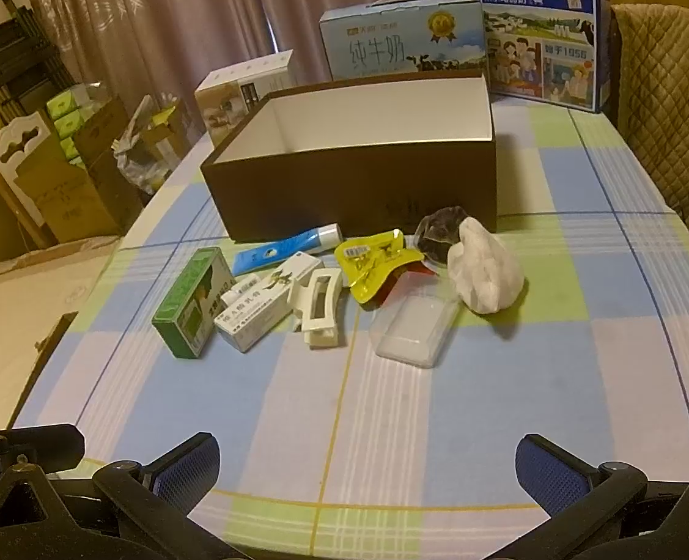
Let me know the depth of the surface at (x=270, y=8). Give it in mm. ~1506 millimetres
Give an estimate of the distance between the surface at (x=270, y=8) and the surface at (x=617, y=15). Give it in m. ~1.280 metres
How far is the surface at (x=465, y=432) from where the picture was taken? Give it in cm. ~33.2 centimetres
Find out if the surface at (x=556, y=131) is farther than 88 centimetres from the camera No
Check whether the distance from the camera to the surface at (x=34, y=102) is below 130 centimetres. No
